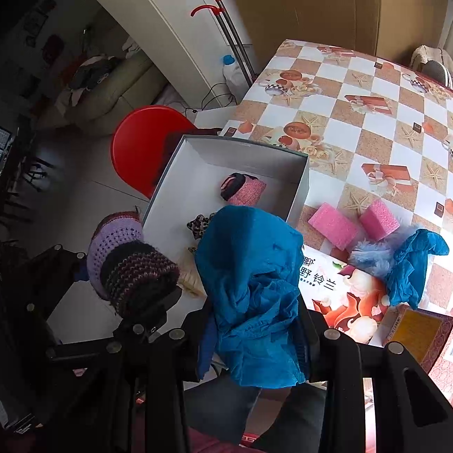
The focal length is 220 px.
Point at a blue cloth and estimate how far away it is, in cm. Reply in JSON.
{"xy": [248, 257], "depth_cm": 8.7}
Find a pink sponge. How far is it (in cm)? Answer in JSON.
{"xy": [327, 221], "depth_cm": 30.7}
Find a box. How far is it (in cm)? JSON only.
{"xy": [187, 189], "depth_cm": 37.2}
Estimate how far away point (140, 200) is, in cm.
115.6
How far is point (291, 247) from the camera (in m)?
0.102
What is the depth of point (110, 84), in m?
0.754
